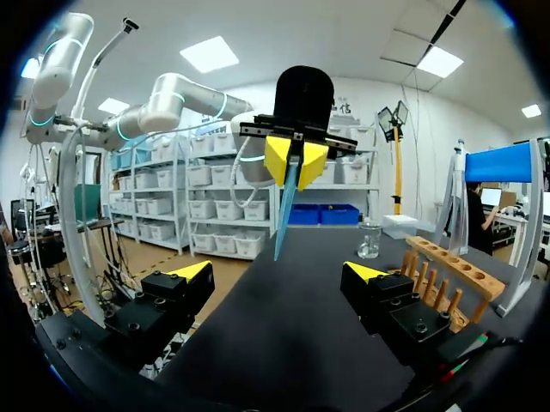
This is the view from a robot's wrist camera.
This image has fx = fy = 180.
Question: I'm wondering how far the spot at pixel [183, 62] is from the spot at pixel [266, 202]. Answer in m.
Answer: 2.28 m

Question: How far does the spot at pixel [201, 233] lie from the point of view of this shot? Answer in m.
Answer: 2.27 m

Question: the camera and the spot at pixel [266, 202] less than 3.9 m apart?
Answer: Yes

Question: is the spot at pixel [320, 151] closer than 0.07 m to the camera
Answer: No

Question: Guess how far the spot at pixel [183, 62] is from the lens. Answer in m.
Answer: 1.68 m

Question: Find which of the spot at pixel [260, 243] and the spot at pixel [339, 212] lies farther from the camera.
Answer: The spot at pixel [260, 243]

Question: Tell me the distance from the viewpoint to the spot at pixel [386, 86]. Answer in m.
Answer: 2.05 m

